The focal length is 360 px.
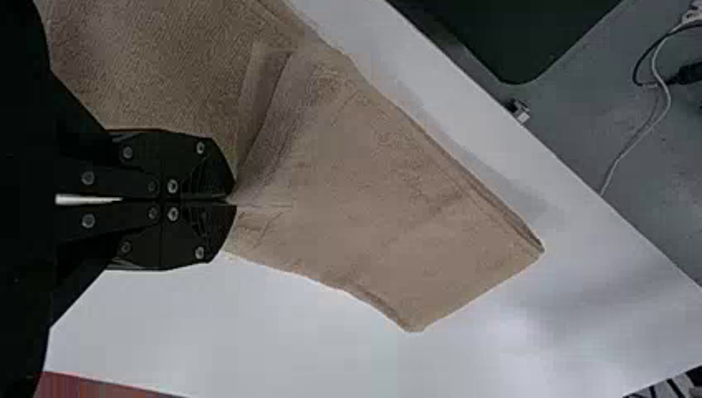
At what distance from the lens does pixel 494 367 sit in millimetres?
571

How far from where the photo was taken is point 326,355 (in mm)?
505

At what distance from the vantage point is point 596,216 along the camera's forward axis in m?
0.38

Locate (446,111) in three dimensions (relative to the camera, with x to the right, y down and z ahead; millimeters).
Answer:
(72, -69, 289)

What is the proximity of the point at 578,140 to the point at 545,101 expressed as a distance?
23.3 centimetres

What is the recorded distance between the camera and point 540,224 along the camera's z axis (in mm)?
378

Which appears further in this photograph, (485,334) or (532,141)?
(485,334)

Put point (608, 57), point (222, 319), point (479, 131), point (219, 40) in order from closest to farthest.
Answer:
point (219, 40) < point (479, 131) < point (222, 319) < point (608, 57)

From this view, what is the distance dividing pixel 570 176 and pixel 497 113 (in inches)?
4.43

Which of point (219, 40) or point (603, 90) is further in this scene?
point (603, 90)

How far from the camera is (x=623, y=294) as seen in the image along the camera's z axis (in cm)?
47.4

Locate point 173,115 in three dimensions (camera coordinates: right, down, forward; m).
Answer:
(-0.138, -0.062, 0.269)

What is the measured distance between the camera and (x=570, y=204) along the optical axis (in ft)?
1.19

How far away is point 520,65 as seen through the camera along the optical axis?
0.75 meters

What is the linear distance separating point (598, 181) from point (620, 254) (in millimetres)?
1212

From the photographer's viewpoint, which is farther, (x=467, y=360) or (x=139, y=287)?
(x=467, y=360)

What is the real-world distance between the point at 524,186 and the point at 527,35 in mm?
517

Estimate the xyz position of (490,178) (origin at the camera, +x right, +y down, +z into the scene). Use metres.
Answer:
(0.125, -0.018, 0.334)

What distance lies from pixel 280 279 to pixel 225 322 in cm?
10.5

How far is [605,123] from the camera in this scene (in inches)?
49.93

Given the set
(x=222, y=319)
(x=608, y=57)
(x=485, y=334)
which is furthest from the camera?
(x=608, y=57)

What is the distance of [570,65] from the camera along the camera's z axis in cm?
113.1

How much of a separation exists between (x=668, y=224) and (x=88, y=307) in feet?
6.91
